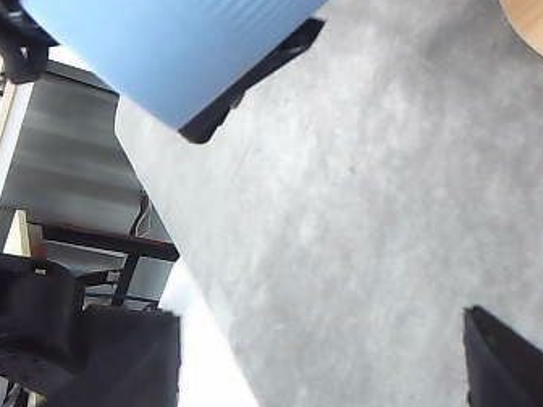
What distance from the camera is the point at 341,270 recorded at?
0.37m

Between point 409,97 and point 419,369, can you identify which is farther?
point 409,97

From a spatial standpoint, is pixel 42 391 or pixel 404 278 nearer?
pixel 404 278

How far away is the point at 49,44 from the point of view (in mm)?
282

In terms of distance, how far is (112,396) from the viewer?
0.10m

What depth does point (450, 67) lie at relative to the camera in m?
0.32

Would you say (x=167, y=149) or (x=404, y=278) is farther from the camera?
(x=167, y=149)

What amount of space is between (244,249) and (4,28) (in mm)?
244

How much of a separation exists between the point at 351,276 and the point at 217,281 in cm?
16.9

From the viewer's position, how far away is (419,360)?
0.985 feet

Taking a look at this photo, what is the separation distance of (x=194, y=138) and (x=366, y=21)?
0.594 ft

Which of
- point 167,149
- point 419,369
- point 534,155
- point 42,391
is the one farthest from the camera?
point 167,149

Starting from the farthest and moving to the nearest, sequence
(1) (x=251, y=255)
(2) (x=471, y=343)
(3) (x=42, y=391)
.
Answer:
1. (3) (x=42, y=391)
2. (1) (x=251, y=255)
3. (2) (x=471, y=343)

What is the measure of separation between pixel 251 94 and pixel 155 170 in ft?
0.66

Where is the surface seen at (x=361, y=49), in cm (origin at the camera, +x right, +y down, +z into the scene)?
(4.9, -8.5, 39.6)

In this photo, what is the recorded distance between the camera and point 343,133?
39.5 centimetres

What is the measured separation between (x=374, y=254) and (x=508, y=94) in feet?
0.33

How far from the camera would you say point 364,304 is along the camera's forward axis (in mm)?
344

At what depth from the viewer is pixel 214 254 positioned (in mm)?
522

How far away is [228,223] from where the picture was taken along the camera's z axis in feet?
1.68

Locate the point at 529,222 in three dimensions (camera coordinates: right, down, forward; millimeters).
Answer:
(93, 7, 261)

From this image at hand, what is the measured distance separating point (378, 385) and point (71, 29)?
0.662 ft

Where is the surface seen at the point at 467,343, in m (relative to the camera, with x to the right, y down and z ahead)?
(0.032, 0.023, 0.119)
